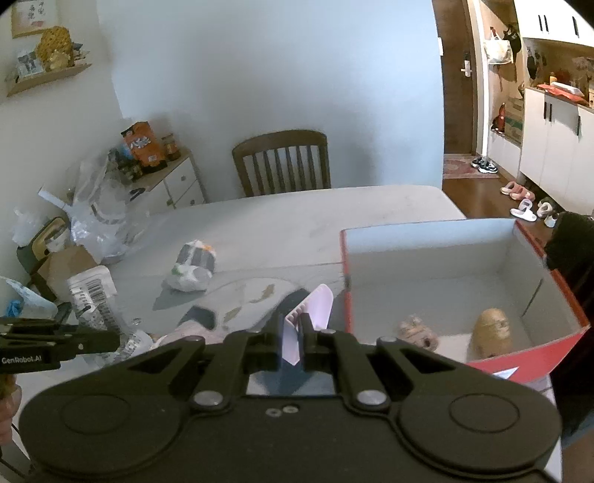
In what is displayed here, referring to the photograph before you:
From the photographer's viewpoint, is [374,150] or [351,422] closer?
[351,422]

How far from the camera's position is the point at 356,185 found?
1.358 m

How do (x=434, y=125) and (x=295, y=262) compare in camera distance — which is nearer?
(x=295, y=262)

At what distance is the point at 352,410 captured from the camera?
0.171 ft

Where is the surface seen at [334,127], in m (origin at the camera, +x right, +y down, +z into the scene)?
(0.207, -0.589, 1.191)

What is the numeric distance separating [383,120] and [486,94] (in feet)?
6.740

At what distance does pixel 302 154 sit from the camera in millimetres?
1277

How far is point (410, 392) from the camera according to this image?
5.7cm

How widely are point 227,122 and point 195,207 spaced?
66.0cm

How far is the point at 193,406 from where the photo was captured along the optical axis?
51mm

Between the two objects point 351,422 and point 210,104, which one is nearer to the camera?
point 351,422

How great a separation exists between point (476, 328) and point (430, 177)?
1.215 meters

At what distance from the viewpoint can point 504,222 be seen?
315mm

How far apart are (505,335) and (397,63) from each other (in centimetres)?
120.3

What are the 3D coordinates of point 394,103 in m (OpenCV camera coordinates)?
(0.477, -0.693, 1.076)

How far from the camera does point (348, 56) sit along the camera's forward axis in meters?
0.969

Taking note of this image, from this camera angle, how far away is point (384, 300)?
389 mm

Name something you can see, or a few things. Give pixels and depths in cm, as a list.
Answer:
- white card [322, 302]: 16.0 cm
